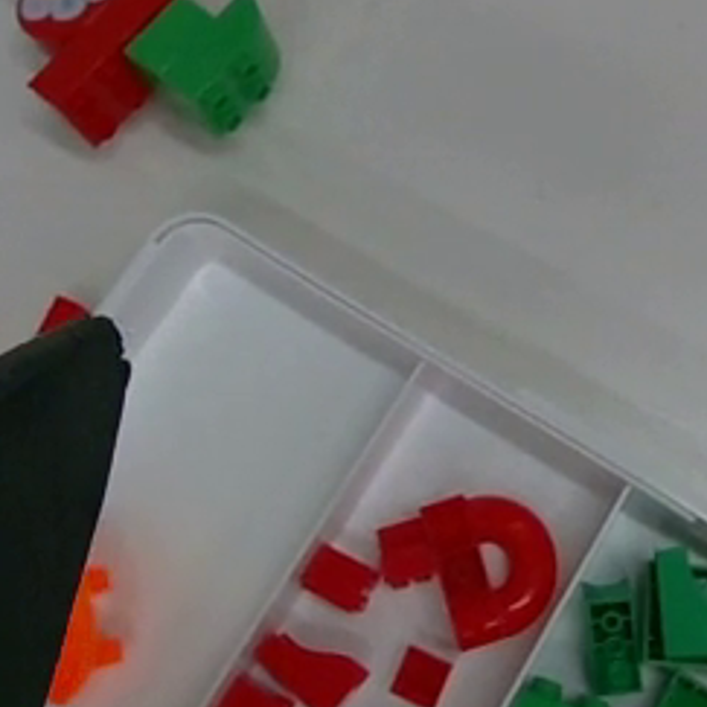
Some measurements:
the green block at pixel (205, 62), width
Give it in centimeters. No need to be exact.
I'd estimate 5 centimeters.

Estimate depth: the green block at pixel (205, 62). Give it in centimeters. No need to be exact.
Estimated at 42 centimeters.

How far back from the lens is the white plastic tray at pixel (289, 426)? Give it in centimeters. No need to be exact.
42 centimeters.

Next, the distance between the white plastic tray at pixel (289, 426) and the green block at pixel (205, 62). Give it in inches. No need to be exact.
Looks like 5 inches.

